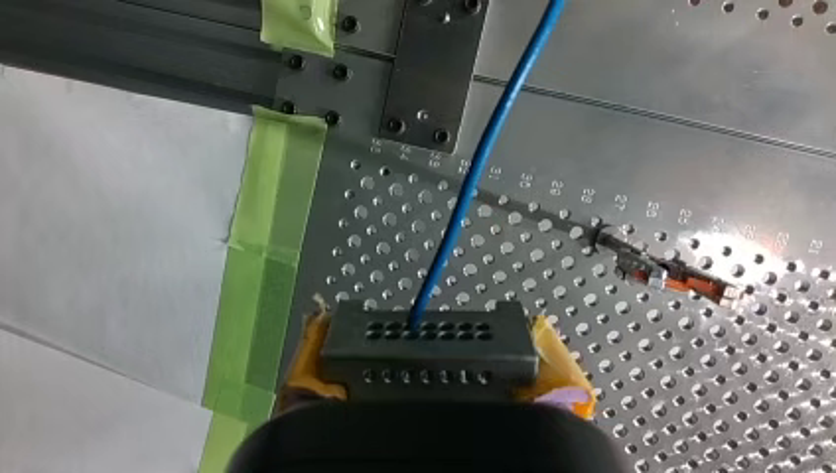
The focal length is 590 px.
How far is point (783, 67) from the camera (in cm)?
35.4
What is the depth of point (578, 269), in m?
0.383
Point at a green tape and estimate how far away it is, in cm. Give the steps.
Pixel: (296, 20)
Opposite edges: (263, 24), (334, 28)
Apparent size = sqrt((334 - 263)^2 + (28 - 24)^2) = 71 px
Actual size ≈ 4.7 cm
Distance = focal length * actual size / apparent size = 590 * 4.7 / 71 = 39.1 cm
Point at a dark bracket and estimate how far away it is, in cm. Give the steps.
Pixel: (442, 24)
Opposite edges: (395, 60), (472, 78)
Apparent size = sqrt((472 - 395)^2 + (78 - 60)^2) = 79 px
Actual size ≈ 5.0 cm
Distance = focal length * actual size / apparent size = 590 * 5.0 / 79 = 37.3 cm
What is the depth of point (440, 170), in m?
0.385
